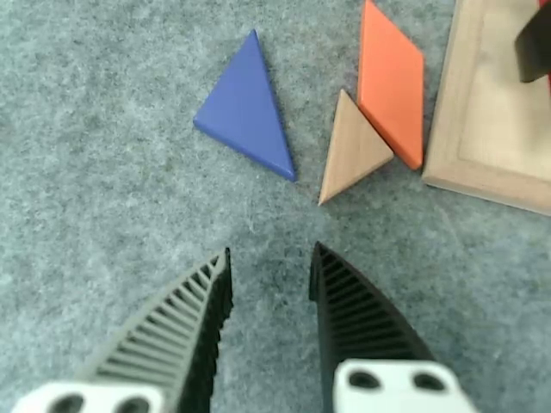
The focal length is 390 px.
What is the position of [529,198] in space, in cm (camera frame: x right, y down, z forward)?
(10.0, -0.1, 15.1)

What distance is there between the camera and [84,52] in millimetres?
167

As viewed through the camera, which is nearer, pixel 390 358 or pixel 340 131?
pixel 390 358

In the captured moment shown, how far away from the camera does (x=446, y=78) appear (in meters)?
0.161

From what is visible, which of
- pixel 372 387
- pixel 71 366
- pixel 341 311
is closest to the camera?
pixel 372 387

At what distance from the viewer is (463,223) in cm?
15.3

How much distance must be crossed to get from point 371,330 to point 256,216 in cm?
7.4

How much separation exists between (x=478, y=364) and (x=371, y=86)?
11.4 cm

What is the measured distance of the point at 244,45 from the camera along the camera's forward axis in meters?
0.159

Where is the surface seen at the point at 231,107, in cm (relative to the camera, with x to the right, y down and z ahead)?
(-1.4, -3.7, 15.6)

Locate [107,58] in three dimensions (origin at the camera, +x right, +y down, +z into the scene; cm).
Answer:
(-6.7, -6.1, 16.6)

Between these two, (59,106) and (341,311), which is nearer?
(341,311)

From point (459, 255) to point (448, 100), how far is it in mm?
62

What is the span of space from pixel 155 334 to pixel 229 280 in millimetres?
35

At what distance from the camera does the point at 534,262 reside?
0.151m

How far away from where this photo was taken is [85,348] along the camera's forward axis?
14.6cm

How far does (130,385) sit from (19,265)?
0.340 feet

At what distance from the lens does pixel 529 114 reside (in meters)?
0.161

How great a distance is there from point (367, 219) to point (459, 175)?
39mm

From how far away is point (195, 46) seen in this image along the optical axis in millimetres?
168

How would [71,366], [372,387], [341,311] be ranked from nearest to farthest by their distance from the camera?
1. [372,387]
2. [341,311]
3. [71,366]

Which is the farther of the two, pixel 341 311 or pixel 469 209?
pixel 469 209

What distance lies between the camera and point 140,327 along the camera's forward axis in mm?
93
